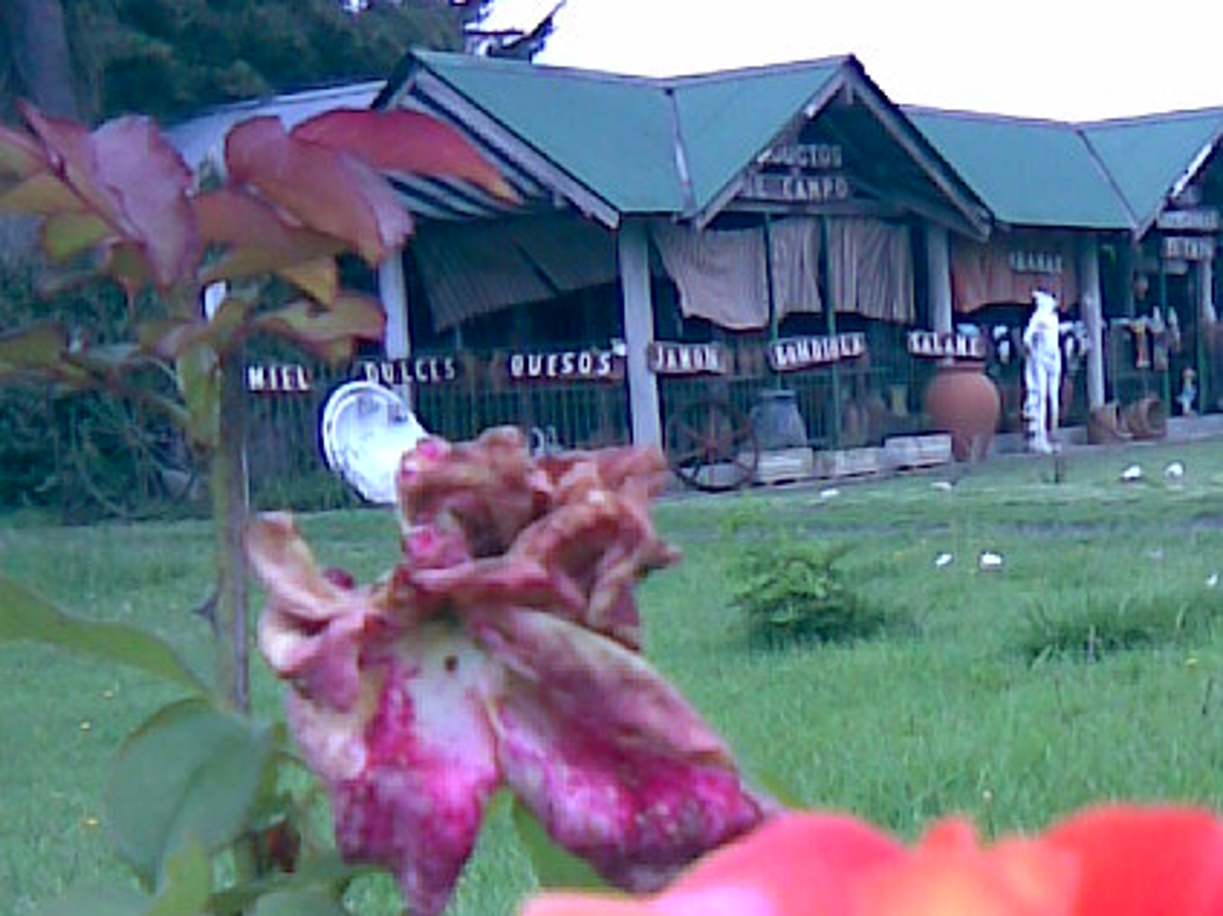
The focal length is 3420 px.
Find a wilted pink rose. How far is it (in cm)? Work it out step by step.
Position in the image: (498, 674)
Endpoints: (261, 518), (689, 859)
Size in pixels = sqrt((689 - 261)^2 + (859 - 518)^2) = 547 px
Actual size ≈ 6.3 cm
Depth = focal length * actual size / size in pixels = 3420 * 6.3 / 547 = 39.4 cm
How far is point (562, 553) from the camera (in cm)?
39.5
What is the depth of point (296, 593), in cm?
40.5
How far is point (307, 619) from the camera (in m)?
0.404
